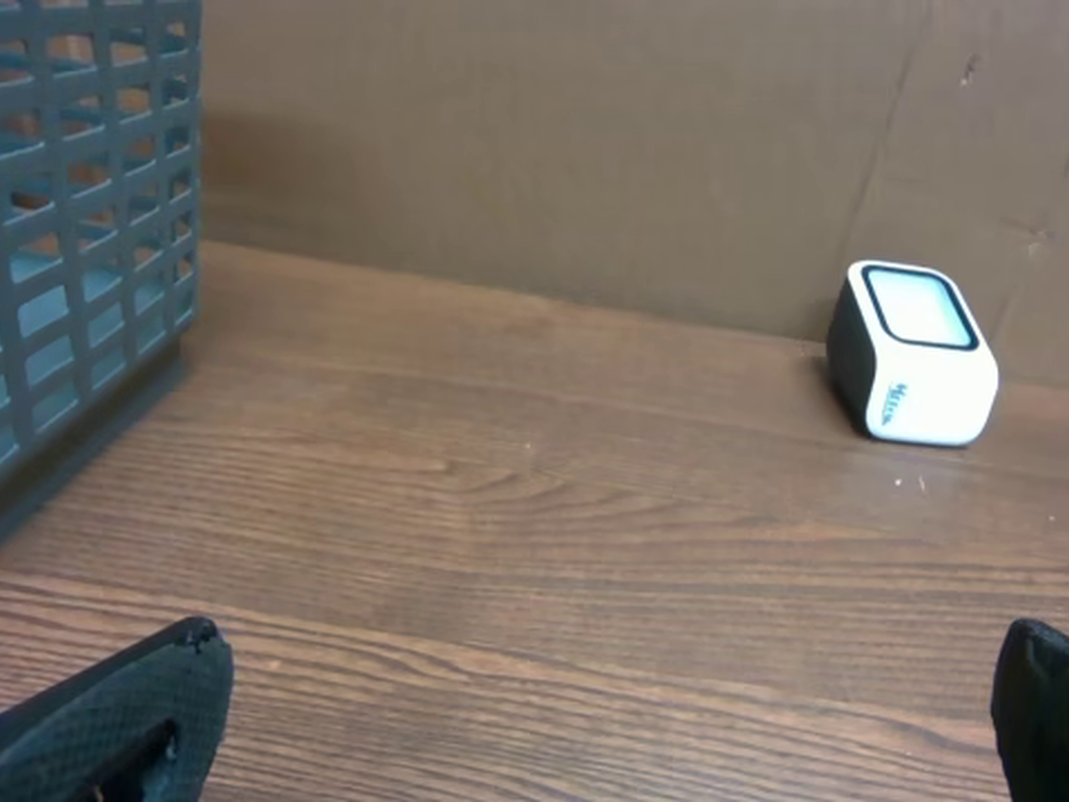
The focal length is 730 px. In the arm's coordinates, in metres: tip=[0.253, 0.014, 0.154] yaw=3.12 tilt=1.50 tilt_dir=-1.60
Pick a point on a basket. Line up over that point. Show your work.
Basket: pixel (45, 108)
Spot straight below the gripper: below the picture
Error right in the picture ≈ -0.209 m
Error up in the picture ≈ 0.213 m
Picture right, in the arm's axes = (cos(yaw), sin(yaw)) = (cos(3.12), sin(3.12)) = (-1.000, 0.022)
Picture up, in the arm's axes = (-sin(yaw), cos(yaw)) = (-0.022, -1.000)
Move = error right × picture right + error up × picture up = -0.209 × (-1.000, 0.022) + 0.213 × (-0.022, -1.000) = (0.204, -0.218) m
Goal = tip + move = (0.253, 0.014) + (0.204, -0.218) = (0.457, -0.204) m
Distance to move = √(0.204² + (-0.218)²) = 0.299 m
Already lined up (within 0.02 m)? 0.299 ≥ 0.02, so no
